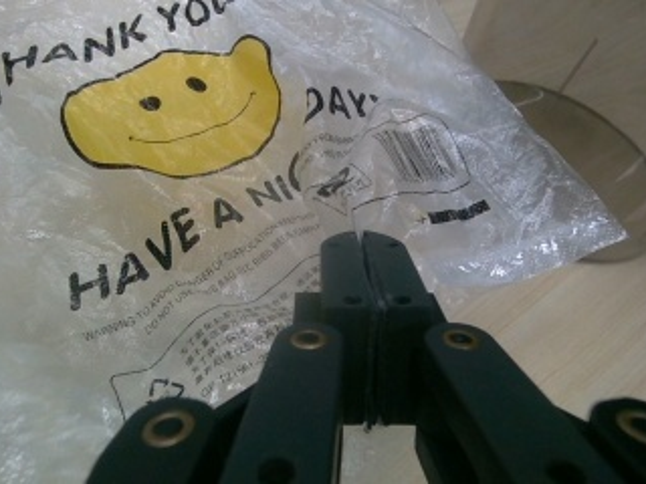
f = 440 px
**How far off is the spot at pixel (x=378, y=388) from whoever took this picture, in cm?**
8.2 centimeters

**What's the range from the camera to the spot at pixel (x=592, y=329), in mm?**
198 millimeters

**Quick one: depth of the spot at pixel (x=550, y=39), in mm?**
182 millimeters

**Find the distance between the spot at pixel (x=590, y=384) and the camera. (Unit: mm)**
183 millimeters

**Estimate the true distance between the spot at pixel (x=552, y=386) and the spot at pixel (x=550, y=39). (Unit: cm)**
14.3 centimeters

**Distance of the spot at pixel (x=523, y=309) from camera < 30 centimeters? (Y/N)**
Y

